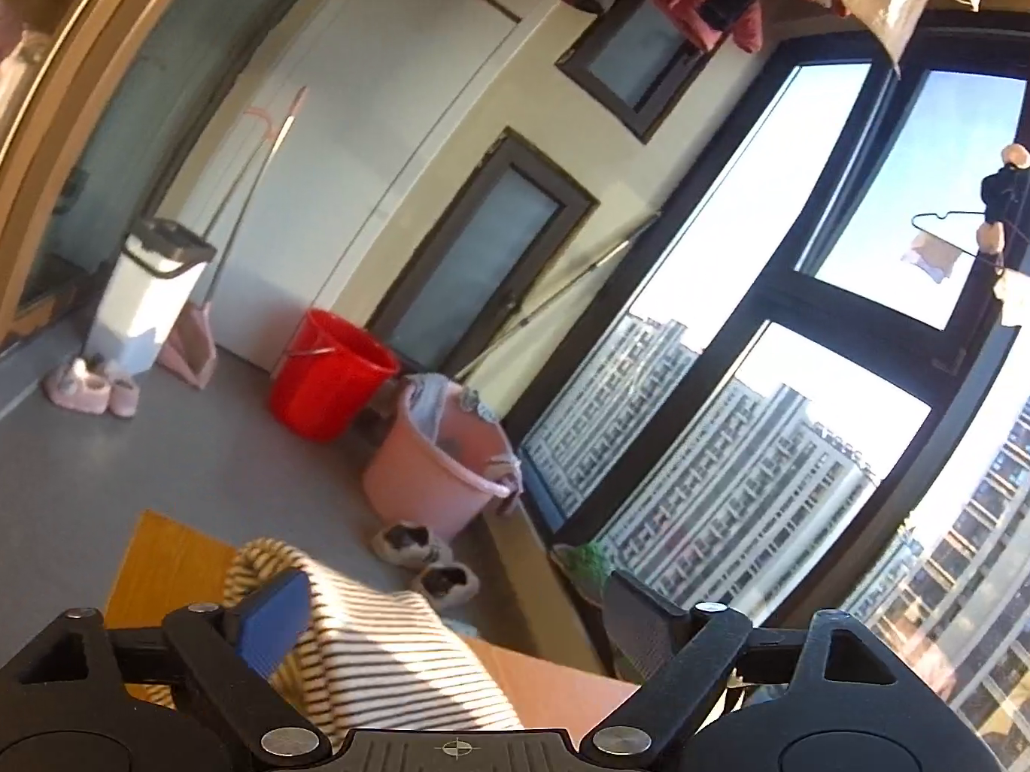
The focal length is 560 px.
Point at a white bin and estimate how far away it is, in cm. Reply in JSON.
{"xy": [162, 259], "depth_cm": 115.3}
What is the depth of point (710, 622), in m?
0.094
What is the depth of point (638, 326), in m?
1.862
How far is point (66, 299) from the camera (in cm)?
117.8
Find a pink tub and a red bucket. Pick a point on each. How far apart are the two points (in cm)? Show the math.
Pink tub: pixel (417, 479), depth ≈ 156.3 cm
Red bucket: pixel (333, 364), depth ≈ 159.9 cm
Offset in the image plane ≈ 41.3 cm
Depth offset = 159.9 - 156.3 = 3.6 cm
Straight-line distance = √(offset in the image plane² + depth offset²) = √(41.3² + 3.6²) = 41.5 cm
